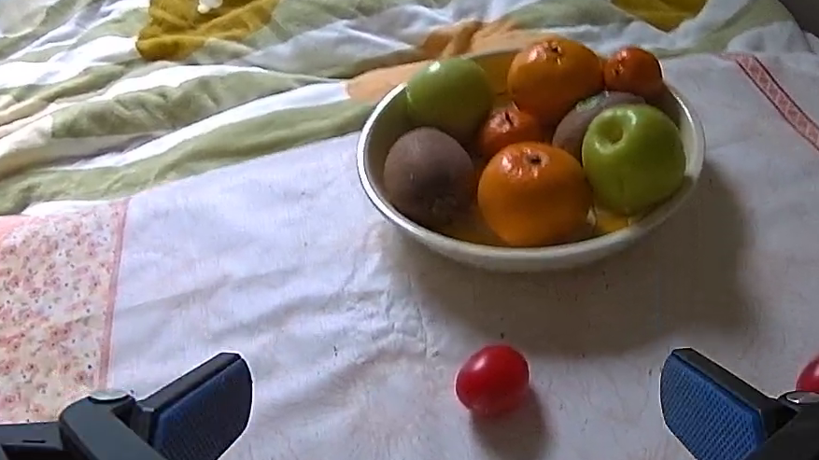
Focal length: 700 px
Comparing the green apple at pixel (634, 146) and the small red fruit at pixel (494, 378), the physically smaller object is the small red fruit.
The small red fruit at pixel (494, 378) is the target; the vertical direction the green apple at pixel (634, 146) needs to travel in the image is down.
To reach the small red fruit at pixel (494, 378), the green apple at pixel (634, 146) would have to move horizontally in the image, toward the left.
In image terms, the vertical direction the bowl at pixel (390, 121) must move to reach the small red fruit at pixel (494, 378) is down.
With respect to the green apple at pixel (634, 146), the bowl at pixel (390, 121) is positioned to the left in the frame.
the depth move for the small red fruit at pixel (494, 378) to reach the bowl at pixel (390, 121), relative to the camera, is farther
